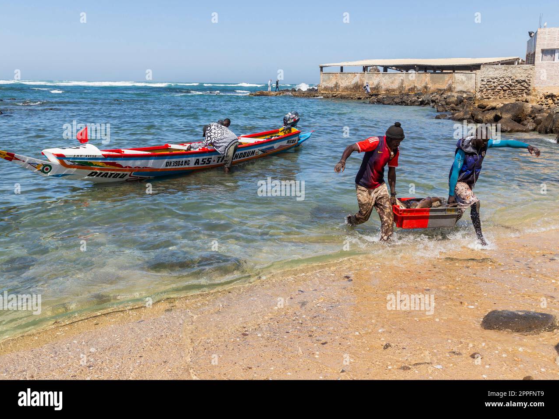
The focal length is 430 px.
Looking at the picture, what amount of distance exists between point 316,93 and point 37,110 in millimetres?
35885

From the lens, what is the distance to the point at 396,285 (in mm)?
6057

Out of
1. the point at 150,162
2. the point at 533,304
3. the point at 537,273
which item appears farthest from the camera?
the point at 150,162

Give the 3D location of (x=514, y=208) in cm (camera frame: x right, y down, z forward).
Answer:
(549, -3, 1008)

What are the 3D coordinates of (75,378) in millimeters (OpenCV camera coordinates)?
(-1932, 1602, 4109)

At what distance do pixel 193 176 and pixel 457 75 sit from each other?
41.3 metres

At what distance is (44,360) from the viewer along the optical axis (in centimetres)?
445

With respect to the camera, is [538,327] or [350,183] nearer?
[538,327]

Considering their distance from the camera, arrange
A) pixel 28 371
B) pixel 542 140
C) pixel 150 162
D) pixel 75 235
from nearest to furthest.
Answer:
pixel 28 371
pixel 75 235
pixel 150 162
pixel 542 140

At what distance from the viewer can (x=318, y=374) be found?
159 inches

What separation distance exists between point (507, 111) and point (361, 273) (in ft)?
79.7

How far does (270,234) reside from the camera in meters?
8.55

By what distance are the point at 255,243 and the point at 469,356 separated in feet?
14.9

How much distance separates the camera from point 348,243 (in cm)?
791

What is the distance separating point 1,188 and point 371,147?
10.1 metres

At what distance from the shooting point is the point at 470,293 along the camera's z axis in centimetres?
571

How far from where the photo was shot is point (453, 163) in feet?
23.3

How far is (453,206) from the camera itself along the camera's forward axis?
7.50 meters

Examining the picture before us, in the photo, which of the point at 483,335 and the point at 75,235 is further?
the point at 75,235

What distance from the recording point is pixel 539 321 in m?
4.72

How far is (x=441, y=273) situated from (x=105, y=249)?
5715mm

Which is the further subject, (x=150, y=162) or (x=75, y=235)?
(x=150, y=162)

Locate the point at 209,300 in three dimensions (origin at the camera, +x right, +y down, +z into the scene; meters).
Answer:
(-0.95, 1.22, 5.84)
